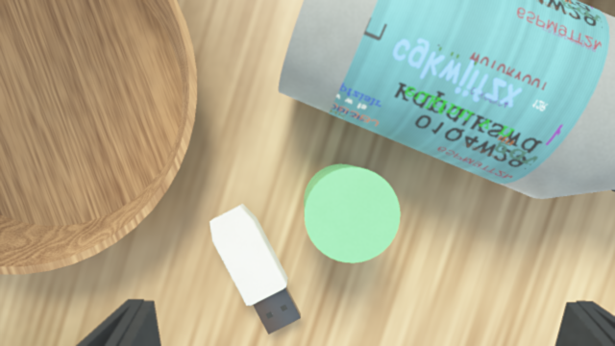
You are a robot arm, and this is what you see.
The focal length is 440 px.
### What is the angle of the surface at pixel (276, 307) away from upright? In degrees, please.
90

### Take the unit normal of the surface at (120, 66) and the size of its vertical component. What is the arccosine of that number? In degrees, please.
0

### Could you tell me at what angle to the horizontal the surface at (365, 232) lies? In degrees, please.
0

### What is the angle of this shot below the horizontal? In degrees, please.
87

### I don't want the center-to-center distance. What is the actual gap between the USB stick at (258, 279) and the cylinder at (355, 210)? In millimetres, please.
15

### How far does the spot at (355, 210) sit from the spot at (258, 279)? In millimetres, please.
44

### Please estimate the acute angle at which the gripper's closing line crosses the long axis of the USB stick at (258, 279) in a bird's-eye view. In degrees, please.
63

